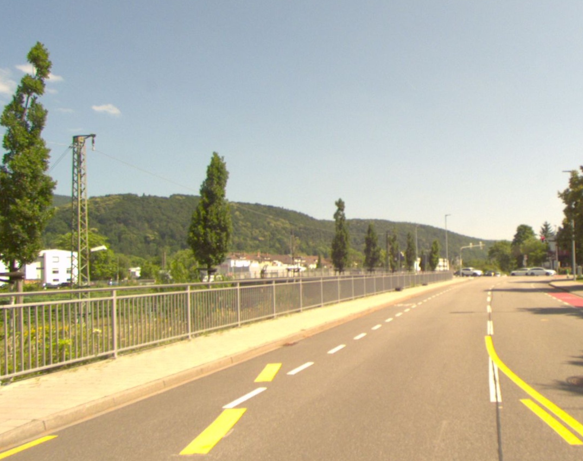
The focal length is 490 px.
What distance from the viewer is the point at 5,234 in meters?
10.3

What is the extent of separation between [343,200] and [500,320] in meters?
16.7

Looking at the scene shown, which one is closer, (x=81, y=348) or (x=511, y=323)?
(x=81, y=348)

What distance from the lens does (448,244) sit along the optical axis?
218ft

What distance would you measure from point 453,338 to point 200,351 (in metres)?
5.82

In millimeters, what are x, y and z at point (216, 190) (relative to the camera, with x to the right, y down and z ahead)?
(-2169, -1218, 16961)

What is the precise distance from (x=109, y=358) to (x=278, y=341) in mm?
3682

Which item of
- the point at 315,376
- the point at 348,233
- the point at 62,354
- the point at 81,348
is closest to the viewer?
the point at 315,376

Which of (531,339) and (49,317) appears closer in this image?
(49,317)

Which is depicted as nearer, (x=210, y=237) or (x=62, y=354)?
(x=62, y=354)

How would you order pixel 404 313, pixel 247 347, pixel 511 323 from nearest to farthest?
1. pixel 247 347
2. pixel 511 323
3. pixel 404 313

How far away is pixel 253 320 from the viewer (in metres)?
15.1

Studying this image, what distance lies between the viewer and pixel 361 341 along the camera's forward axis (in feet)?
38.9

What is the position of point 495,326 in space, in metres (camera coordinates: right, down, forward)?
(5.88, 2.72, 13.04)

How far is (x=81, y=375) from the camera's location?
9.08 metres

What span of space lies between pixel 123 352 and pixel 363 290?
18.6 m

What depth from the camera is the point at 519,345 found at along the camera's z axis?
977cm

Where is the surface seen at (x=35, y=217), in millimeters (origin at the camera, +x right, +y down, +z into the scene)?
(-4723, -173, 10759)

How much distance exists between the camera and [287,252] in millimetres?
23602

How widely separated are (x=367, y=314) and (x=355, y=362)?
33.7ft

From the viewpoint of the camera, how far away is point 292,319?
665 inches

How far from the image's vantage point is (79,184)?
2999 centimetres

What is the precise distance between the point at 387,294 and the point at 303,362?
22246 mm
